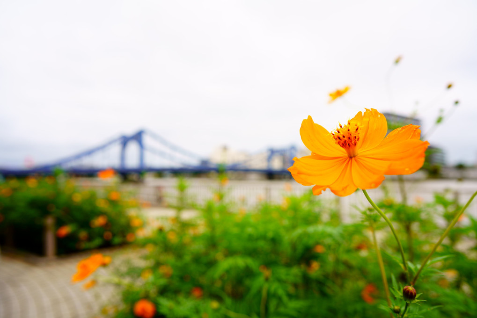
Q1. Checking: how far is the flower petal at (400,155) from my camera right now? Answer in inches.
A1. About 4.4 in.

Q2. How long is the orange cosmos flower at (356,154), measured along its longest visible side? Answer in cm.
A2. About 6.0 cm.

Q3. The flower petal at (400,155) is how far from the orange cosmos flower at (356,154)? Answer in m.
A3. About 0.019 m.

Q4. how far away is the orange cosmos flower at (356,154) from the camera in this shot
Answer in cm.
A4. About 12.8 cm.

